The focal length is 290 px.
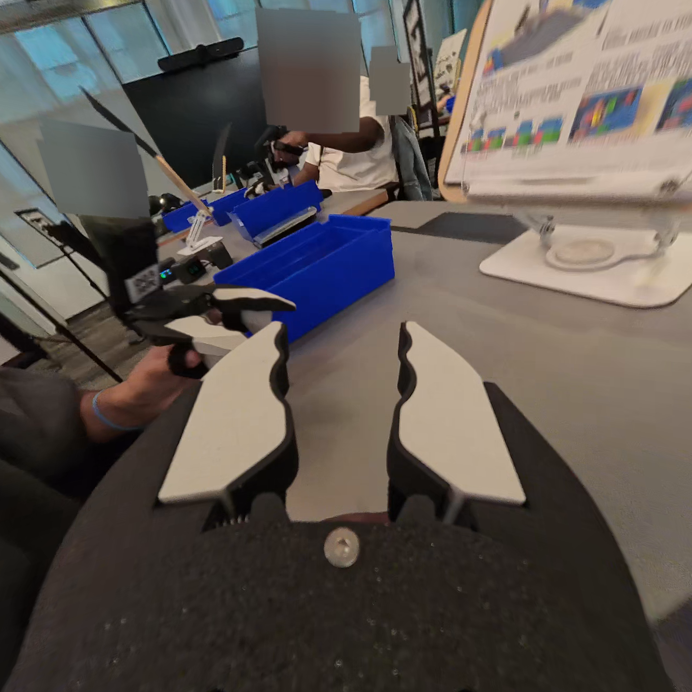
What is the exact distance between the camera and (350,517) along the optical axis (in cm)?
23.9

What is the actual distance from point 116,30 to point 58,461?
5.418m

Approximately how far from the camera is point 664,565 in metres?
0.164

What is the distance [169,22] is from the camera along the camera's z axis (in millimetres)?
3549

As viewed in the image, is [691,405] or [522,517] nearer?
[522,517]

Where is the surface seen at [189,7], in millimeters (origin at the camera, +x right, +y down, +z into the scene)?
(-1862, -4017, 3444)

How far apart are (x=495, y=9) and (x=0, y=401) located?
0.718 metres

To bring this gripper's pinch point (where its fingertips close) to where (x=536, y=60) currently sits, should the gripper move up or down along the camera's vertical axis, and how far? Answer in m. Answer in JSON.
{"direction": "up", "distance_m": 0.289}

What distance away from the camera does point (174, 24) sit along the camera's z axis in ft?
11.589

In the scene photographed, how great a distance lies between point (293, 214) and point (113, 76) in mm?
4608

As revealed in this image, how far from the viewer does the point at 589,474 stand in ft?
0.686

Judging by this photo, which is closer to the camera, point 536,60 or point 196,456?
point 196,456

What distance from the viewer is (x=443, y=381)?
3.58 inches

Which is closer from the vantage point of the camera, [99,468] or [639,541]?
[639,541]

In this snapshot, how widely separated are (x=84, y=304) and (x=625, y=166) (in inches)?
219.79

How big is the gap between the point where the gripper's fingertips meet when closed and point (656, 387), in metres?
0.279

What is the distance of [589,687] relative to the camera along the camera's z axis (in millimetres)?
36

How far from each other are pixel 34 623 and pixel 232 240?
4.136 ft

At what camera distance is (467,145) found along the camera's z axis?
14.89 inches

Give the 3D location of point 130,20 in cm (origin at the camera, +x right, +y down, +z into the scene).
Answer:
(-252.9, -382.0, 340.9)

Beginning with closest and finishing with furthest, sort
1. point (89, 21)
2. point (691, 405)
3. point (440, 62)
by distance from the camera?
point (691, 405) < point (440, 62) < point (89, 21)

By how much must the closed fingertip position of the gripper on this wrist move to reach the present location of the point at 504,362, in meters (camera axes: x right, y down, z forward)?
(0.169, 0.028, 0.167)

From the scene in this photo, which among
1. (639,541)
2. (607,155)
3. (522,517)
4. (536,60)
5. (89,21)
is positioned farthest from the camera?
(89,21)

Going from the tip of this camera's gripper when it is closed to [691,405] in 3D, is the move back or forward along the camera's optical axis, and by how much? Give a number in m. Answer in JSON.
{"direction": "forward", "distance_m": 0.079}

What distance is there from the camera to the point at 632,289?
32.5cm

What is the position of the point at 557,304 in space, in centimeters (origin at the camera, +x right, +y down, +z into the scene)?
(25.5, -5.0, 35.0)

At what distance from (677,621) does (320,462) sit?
0.240 meters
